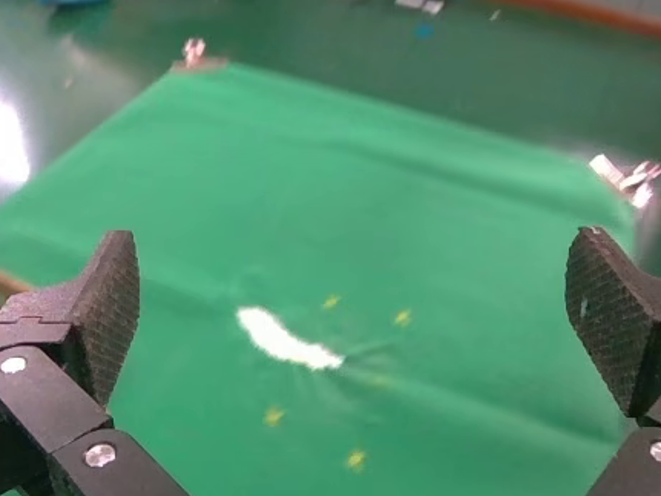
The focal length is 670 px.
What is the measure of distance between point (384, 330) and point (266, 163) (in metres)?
0.248

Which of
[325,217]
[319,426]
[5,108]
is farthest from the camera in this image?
[5,108]

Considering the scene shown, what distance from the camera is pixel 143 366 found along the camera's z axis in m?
0.514

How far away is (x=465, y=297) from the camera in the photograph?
59.9cm

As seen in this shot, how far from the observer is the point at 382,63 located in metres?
2.675

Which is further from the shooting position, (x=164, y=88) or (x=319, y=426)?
(x=164, y=88)

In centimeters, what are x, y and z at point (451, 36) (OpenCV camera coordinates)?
(52.9, -93.0, 289.7)

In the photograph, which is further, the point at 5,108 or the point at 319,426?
the point at 5,108

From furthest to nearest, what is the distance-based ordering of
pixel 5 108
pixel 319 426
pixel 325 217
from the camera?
pixel 5 108 → pixel 325 217 → pixel 319 426

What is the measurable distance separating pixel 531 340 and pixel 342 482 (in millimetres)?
210

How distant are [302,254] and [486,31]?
8.648 ft

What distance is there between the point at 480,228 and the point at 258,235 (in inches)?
8.69

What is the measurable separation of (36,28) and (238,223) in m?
2.531

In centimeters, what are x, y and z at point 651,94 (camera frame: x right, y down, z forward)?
(127.2, -61.2, 264.8)

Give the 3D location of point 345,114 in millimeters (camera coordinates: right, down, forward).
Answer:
(18, -161, 800)

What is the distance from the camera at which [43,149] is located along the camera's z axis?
2.124 metres

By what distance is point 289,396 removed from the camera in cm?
50.7

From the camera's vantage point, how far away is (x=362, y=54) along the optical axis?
107.34 inches

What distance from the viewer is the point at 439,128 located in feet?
2.611

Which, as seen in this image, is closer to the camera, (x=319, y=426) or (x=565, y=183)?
(x=319, y=426)

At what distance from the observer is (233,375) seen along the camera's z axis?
518 millimetres

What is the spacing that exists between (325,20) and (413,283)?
2.574 m

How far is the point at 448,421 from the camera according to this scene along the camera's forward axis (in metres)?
0.506
